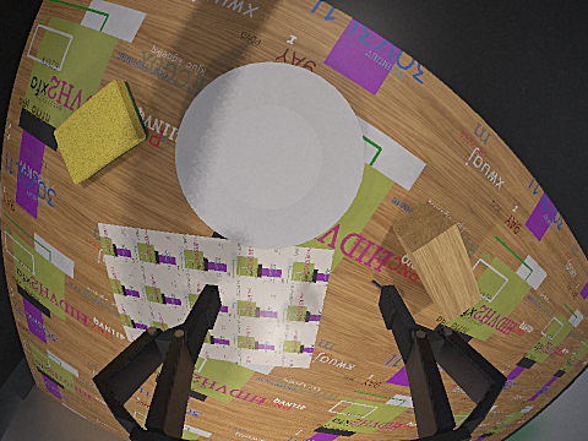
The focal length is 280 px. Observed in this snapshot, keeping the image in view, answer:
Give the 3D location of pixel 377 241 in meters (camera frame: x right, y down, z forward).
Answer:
(0.095, 0.024, 0.304)

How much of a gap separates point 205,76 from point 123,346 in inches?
17.00

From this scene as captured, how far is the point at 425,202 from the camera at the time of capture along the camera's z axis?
286mm

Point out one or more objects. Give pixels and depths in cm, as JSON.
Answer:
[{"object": "plate", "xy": [270, 154], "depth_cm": 26.4}, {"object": "sponge", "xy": [101, 131], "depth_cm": 22.9}, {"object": "block", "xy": [439, 260], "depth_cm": 24.1}]

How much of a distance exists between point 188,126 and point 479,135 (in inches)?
12.24

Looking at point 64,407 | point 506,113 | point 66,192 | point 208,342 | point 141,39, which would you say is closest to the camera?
point 141,39

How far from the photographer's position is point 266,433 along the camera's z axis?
18.95 inches

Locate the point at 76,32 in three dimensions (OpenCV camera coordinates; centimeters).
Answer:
(-26.0, -22.1, 20.4)

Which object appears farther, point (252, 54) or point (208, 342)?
point (208, 342)

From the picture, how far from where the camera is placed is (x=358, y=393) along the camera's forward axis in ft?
1.377

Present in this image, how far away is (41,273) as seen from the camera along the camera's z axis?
32.9 cm

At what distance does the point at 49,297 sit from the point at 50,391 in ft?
1.705

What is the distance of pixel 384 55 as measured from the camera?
229 mm

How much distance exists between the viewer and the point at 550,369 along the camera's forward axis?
47.2cm

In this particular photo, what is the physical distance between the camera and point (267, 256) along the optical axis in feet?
1.018

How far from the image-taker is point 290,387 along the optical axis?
1.336 ft

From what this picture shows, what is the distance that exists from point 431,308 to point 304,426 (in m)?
0.373

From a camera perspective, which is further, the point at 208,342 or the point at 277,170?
the point at 208,342
